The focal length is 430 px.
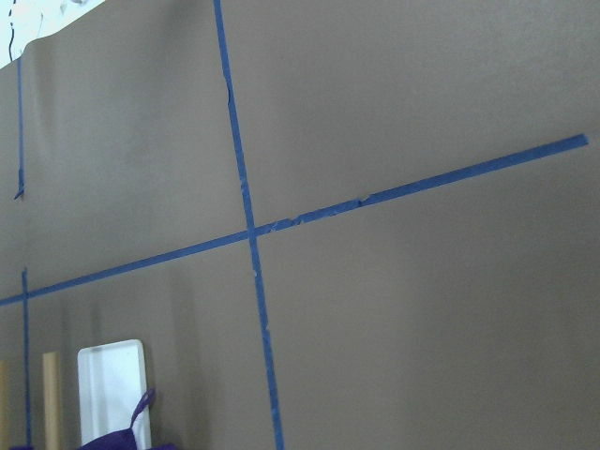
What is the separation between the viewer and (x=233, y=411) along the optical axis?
46.4 cm

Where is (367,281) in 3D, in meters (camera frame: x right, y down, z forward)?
(0.064, 0.056, 0.416)

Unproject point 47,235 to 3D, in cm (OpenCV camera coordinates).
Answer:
(-37.5, 1.8, 63.9)

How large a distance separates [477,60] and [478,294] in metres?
0.211

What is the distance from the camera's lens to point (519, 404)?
0.348m

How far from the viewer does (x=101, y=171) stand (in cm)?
60.3

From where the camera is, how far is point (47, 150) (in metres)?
0.663

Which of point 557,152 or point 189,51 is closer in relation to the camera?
point 557,152

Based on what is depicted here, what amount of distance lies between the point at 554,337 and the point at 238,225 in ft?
1.056

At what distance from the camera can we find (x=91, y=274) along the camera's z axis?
0.588m

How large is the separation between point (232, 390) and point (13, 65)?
26.32 inches

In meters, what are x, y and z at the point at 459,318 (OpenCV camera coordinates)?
(0.137, 0.082, 0.376)

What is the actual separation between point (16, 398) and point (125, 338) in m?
0.236

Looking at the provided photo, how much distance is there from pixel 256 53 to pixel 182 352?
1.177 ft

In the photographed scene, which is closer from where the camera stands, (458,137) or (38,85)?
(458,137)

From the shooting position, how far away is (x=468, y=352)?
0.369 metres

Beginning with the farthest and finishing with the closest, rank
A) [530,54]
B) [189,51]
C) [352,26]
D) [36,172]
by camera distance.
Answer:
1. [36,172]
2. [189,51]
3. [352,26]
4. [530,54]

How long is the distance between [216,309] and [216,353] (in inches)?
1.90

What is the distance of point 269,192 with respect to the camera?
1.566 feet

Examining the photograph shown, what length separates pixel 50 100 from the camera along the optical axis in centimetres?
67.5

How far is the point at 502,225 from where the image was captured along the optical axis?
0.369 m

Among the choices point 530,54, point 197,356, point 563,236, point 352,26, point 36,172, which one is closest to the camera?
point 563,236

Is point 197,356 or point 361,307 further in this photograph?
point 197,356
